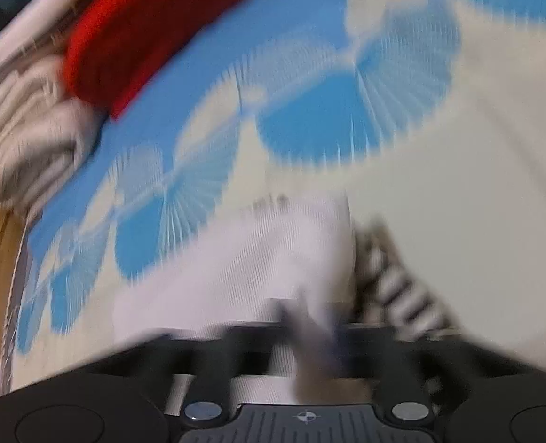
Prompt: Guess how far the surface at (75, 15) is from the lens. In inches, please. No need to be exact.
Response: ~27in

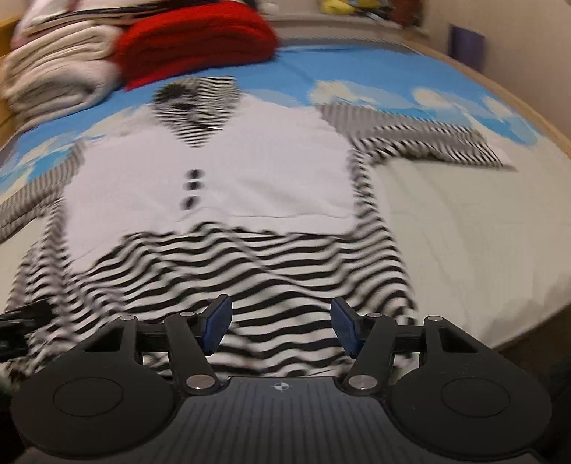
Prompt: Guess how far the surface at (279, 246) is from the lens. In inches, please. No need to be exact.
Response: ~11in

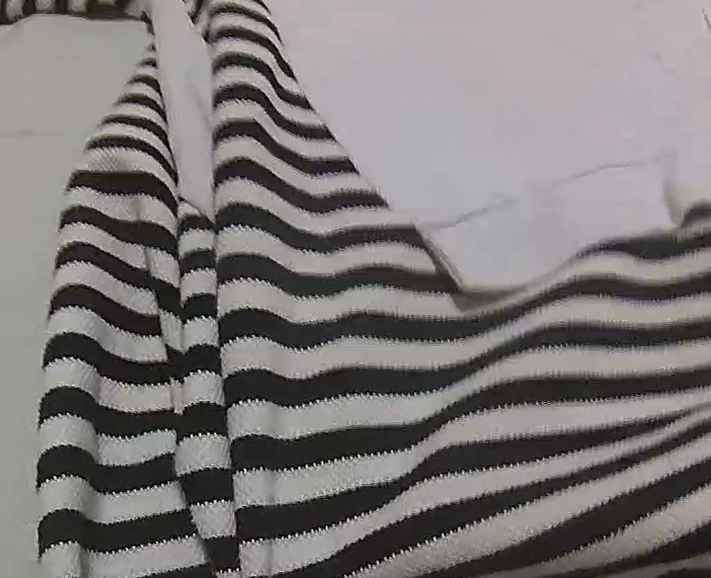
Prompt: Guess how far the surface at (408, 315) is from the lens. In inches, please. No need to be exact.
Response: ~8in

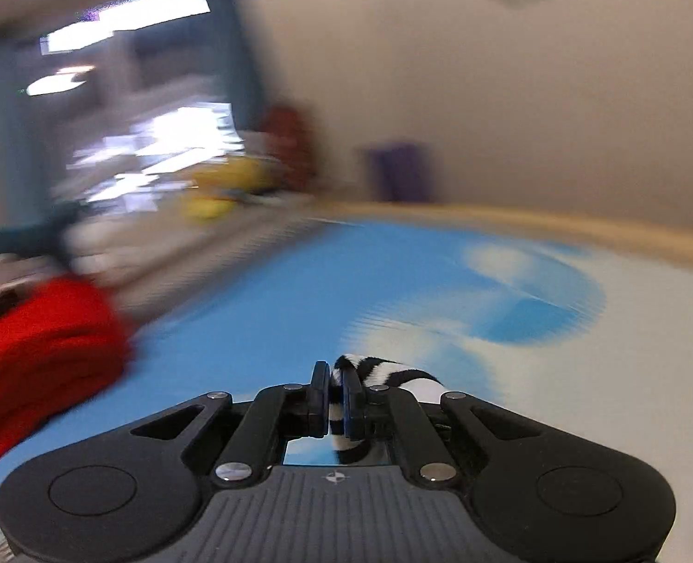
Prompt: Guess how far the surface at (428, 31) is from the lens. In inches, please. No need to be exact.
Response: ~37in

